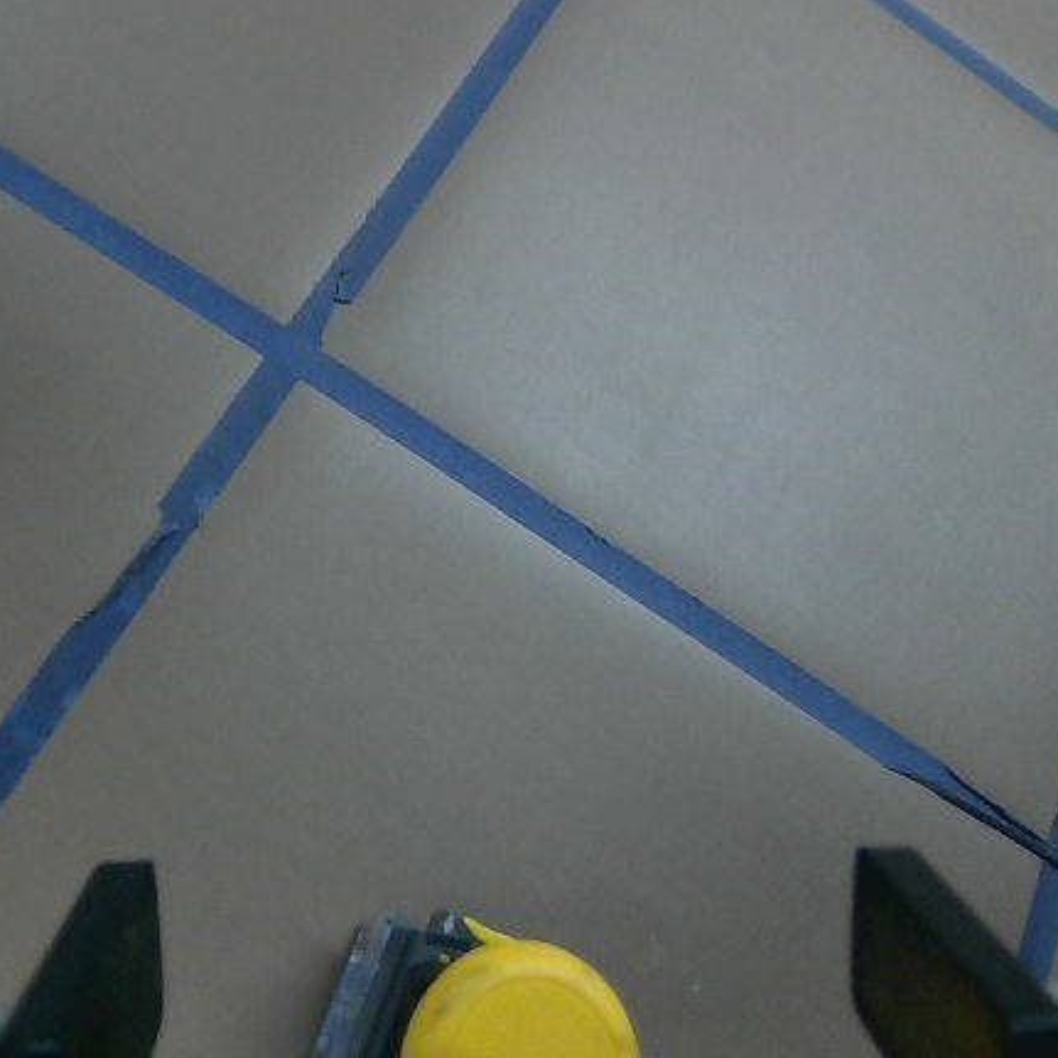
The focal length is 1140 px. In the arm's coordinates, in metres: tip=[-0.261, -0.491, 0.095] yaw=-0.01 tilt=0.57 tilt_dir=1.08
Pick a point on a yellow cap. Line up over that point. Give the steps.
Yellow cap: at (519, 997)
Spot straight below the gripper: (346, 908)
Offset right in the picture ≈ 0.022 m
Offset up in the picture ≈ -0.017 m
Picture right, in the arm's axes = (cos(yaw), sin(yaw)) = (cos(-0.01), sin(-0.01)) = (1.000, -0.010)
Picture up, in the arm's axes = (-sin(yaw), cos(yaw)) = (0.010, 1.000)
Move = offset right * picture right + offset up * picture up = 0.022 * (1.000, -0.010) + (-0.017) * (0.010, 1.000) = (0.022, -0.017) m
New position = tip + move = (-0.261, -0.491) + (0.022, -0.017) = (-0.239, -0.508) m
Length of the move = sqrt(0.022^2 + (-0.017)^2) = 0.028 m
Lined up to begin with (within 0.02 m)? 0.028 >= 0.02, so no
